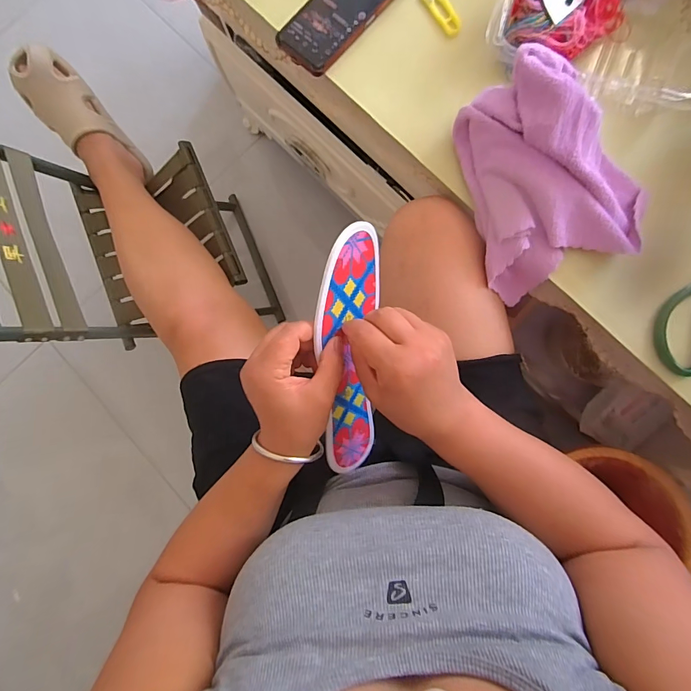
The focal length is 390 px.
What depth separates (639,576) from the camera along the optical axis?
0.859ft

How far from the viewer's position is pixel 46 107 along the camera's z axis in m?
0.67

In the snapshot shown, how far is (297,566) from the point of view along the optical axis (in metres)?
0.28

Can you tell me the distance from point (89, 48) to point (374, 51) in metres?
1.36

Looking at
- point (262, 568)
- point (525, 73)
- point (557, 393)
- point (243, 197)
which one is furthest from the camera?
point (243, 197)

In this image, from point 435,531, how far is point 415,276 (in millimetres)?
262

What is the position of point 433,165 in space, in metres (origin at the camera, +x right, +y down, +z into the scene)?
(0.102, -0.209, 0.449)

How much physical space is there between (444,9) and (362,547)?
58.7 cm

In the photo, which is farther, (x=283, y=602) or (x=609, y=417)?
(x=609, y=417)

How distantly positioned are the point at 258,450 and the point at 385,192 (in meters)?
0.49

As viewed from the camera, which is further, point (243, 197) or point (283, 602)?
point (243, 197)

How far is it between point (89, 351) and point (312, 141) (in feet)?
4.39

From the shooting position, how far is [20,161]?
619 millimetres

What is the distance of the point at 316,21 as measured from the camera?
0.46 meters

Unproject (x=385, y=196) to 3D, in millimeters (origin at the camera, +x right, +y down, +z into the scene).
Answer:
(67, -253, 655)

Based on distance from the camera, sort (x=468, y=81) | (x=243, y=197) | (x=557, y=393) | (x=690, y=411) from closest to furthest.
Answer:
(x=690, y=411) < (x=468, y=81) < (x=557, y=393) < (x=243, y=197)

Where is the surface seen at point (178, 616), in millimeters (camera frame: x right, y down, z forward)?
(-134, 216, 309)

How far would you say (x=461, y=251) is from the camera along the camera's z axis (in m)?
0.43

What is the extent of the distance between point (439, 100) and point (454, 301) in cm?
24.7

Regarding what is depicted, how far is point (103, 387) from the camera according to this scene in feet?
5.38

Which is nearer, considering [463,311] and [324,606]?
[324,606]

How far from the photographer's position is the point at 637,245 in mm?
394

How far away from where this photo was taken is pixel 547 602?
25.8 cm
